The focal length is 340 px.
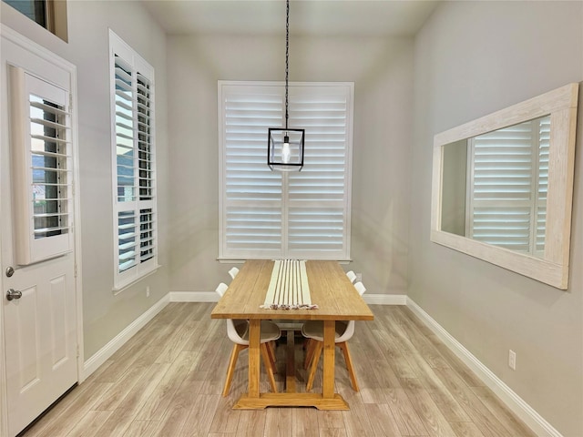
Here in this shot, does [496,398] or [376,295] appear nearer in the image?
[496,398]

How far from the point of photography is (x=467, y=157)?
9.56 ft

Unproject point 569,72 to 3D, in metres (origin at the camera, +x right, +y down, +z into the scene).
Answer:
(1.53, -0.80, 1.85)

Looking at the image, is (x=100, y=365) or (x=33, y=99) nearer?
(x=33, y=99)

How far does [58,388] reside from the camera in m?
2.30

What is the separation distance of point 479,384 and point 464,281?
0.82 meters

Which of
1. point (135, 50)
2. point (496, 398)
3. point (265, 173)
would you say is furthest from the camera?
point (265, 173)

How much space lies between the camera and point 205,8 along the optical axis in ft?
12.0

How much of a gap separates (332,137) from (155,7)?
245 cm

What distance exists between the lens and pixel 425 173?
3.90 meters

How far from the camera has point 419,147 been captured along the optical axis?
409 cm

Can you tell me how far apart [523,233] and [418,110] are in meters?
2.40

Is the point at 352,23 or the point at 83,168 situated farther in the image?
the point at 352,23

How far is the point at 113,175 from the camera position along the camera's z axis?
3018 millimetres

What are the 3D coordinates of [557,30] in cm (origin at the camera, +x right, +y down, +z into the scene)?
(153, -108, 193)

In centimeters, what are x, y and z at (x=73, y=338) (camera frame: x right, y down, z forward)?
(-160, 88, 246)

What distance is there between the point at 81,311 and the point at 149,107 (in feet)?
7.68

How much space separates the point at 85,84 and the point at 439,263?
357cm

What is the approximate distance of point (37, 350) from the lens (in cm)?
210

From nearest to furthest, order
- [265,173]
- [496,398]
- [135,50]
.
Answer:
[496,398] → [135,50] → [265,173]

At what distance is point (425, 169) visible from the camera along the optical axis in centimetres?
390

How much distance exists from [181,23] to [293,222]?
9.00ft

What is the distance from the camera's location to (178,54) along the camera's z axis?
4.29 meters
